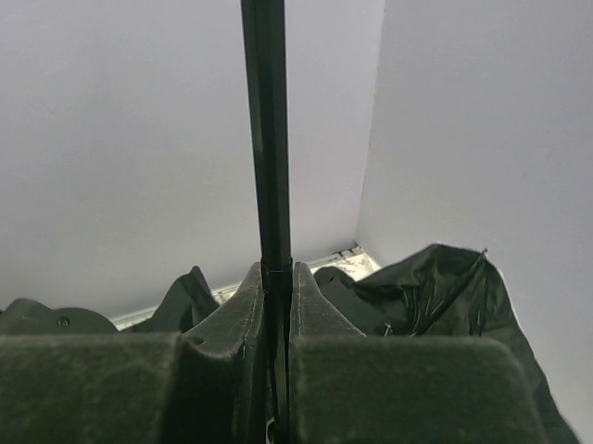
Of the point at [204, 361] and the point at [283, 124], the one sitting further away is the point at [283, 124].
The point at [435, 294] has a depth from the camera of 39.4 centimetres.
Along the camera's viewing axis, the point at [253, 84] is 7.7 centimetres out.
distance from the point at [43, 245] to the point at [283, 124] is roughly 67.7 centimetres
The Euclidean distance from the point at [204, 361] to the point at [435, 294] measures 39.2 centimetres.
